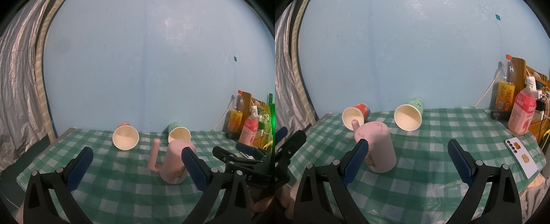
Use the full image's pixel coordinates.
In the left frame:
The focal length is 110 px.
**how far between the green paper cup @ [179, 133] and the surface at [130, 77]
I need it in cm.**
30.1 cm

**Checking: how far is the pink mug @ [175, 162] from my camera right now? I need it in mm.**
191 mm

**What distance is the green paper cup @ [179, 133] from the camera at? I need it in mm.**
393 mm

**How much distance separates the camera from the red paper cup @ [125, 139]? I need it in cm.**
37.6 cm

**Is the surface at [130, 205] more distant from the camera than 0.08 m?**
yes

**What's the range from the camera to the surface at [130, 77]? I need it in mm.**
413 mm

